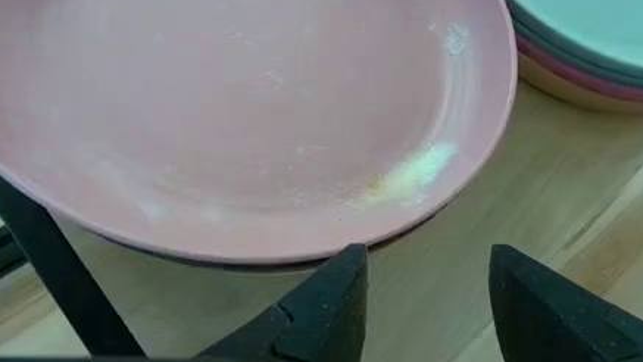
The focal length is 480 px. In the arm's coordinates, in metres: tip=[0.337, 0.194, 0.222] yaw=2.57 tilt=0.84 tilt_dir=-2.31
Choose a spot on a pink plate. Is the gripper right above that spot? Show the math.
Pink plate: pixel (227, 78)
Where the gripper would land: (378, 332)
Error right in the image: about -0.065 m
Error up in the image: about 0.085 m
Image right, in the arm's axes = (cos(yaw), sin(yaw)) = (cos(2.57), sin(2.57)) = (-0.841, 0.541)
Image up, in the arm's axes = (-sin(yaw), cos(yaw)) = (-0.541, -0.841)
Move = error right * image right + error up * image up = -0.065 * (-0.841, 0.541) + 0.085 * (-0.541, -0.841) = (0.009, -0.107) m
New position = tip + move = (0.337, 0.194) + (0.009, -0.107) = (0.346, 0.087) m
Distance to move = sqrt(0.009^2 + (-0.107)^2) = 0.107 m
Lined up (within 0.02 m)? 0.107 >= 0.02, so no
